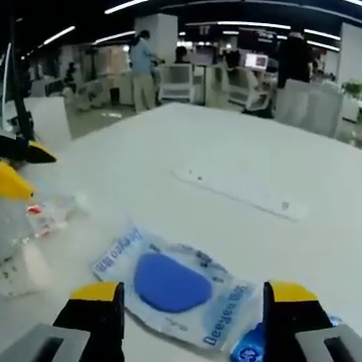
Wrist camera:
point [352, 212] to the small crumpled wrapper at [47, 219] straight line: 0.6 metres
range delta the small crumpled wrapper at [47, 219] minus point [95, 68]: -4.1 metres
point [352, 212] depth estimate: 0.4 metres
